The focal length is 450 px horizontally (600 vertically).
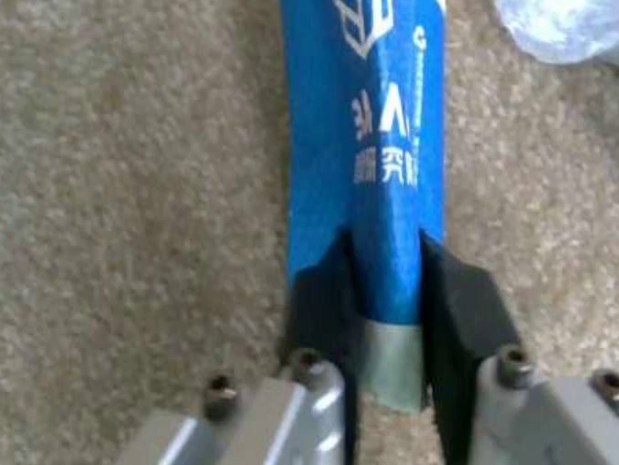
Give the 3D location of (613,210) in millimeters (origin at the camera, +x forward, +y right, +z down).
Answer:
(163, 118, -7)

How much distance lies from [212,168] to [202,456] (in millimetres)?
106

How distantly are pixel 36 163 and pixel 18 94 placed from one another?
0.02 metres

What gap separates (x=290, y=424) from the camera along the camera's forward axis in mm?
67

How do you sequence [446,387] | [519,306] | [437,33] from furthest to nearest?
[519,306] > [437,33] > [446,387]

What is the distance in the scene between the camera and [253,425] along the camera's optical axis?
0.222 feet

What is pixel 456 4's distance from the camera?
0.17 m

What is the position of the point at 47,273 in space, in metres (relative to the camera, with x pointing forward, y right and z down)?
(0.163, -0.093, 0.011)

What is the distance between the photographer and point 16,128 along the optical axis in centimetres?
17.2

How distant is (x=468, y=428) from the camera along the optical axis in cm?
8.3

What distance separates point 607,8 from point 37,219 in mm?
206

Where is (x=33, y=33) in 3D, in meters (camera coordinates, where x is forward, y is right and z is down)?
(0.178, -0.104, -0.056)

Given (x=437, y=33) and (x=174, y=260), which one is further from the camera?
(x=174, y=260)

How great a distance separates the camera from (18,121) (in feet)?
0.57

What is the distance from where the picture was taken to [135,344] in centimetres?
15.8

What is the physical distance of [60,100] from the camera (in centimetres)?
17.4

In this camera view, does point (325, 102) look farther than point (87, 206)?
No

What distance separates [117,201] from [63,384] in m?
0.05

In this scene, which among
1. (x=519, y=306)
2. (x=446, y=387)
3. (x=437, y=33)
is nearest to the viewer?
(x=446, y=387)

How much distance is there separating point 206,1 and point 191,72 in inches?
0.91

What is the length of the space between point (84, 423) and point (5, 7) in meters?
0.12

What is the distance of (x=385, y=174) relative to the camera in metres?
0.10

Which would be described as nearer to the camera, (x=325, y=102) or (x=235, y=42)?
(x=325, y=102)
